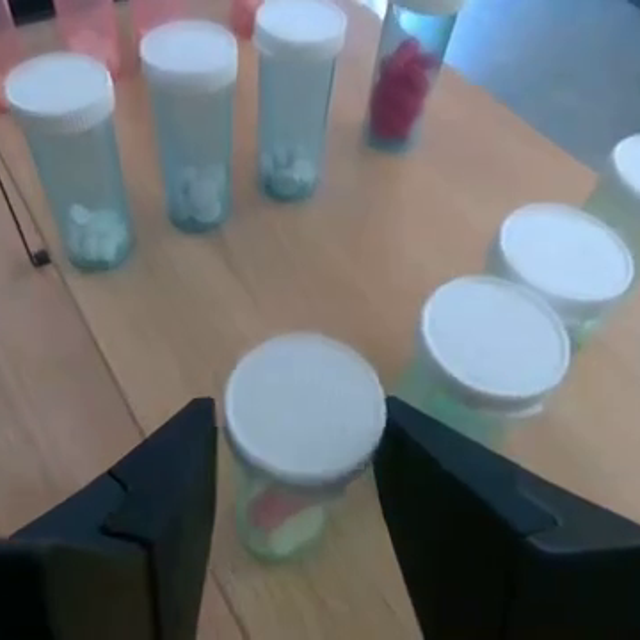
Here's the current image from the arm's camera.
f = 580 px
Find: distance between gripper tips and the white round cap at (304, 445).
Roughly 21mm.
